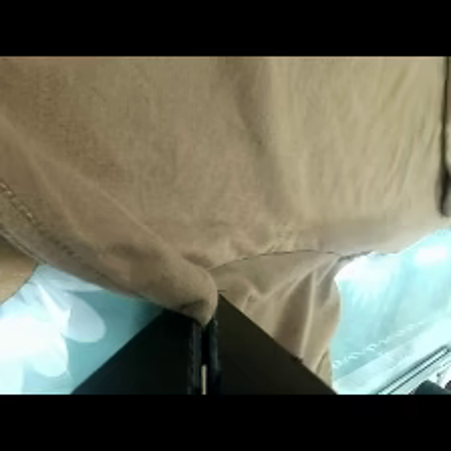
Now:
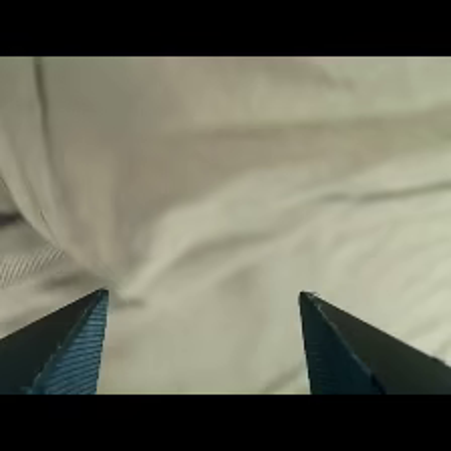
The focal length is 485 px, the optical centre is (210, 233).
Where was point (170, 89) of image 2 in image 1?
out of view
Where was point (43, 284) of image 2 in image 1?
out of view
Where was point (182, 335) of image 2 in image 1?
out of view
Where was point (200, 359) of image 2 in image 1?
out of view
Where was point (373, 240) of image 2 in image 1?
out of view
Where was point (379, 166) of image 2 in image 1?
out of view
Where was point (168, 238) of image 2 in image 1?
out of view
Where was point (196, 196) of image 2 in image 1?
out of view
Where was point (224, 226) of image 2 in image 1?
out of view
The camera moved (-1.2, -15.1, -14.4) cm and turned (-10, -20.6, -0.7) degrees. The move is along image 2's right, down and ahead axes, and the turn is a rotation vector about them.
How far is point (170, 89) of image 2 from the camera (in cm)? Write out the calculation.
Match in image 1: out of view, so can't triangulate
Estimated depth ≈ 18.3 cm
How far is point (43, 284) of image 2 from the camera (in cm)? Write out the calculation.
Match in image 1: out of view, so can't triangulate
Estimated depth ≈ 19.9 cm
